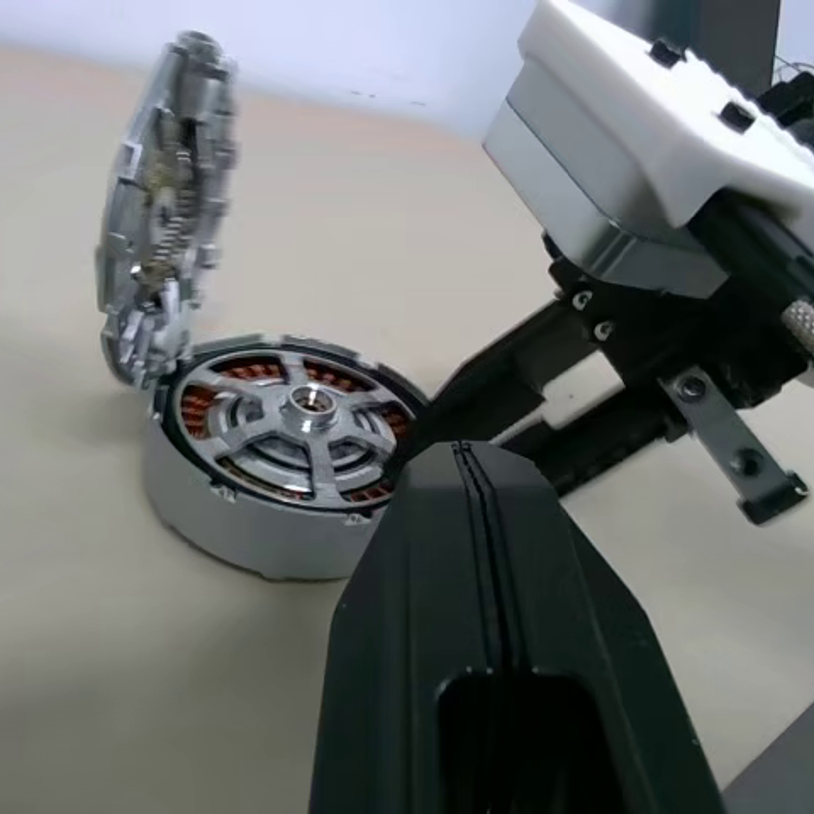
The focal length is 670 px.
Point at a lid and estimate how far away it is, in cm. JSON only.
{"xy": [177, 151], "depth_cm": 15.8}
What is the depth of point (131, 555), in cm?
17.5
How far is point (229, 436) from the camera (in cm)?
18.5
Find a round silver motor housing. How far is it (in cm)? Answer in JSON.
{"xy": [245, 501], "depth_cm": 17.0}
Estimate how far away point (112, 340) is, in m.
0.184
